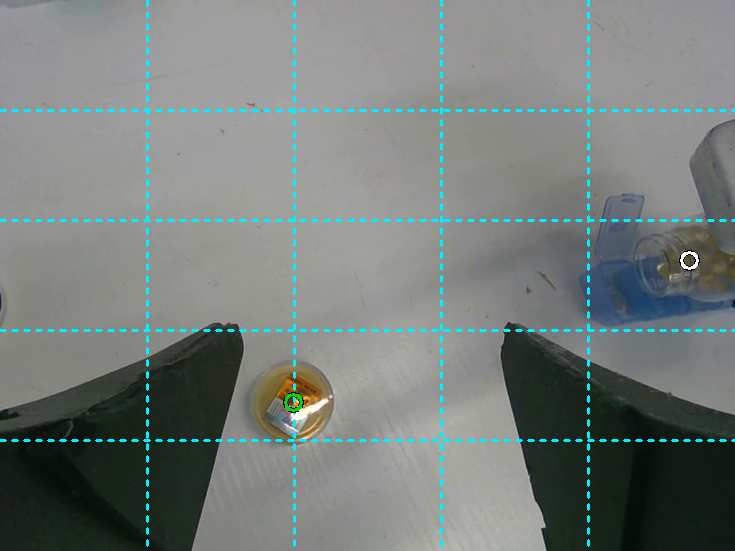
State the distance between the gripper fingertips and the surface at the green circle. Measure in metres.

0.080 metres.

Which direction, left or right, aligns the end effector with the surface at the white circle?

Right.

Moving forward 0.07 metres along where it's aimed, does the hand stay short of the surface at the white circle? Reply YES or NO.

YES.

